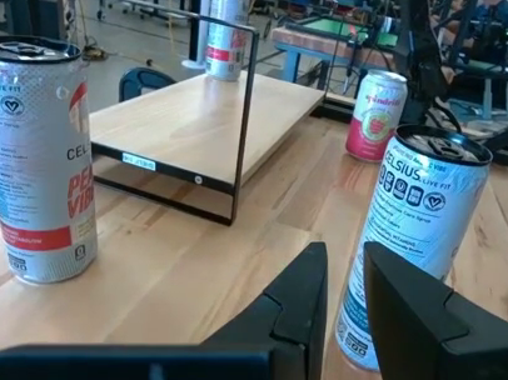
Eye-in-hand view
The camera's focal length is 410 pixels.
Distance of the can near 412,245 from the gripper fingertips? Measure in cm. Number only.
12.1
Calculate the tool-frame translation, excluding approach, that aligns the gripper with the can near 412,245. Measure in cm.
right by 4.5, then down by 4.8
